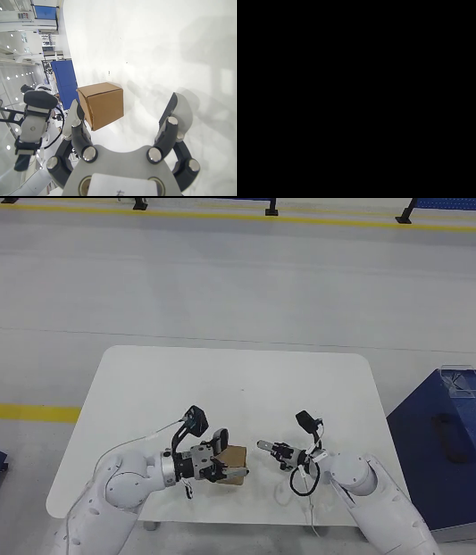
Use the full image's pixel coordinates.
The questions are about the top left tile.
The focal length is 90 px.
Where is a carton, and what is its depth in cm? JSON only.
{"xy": [103, 106], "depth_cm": 18.5}
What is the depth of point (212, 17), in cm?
7.3
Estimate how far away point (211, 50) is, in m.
0.081
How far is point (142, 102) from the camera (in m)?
0.171
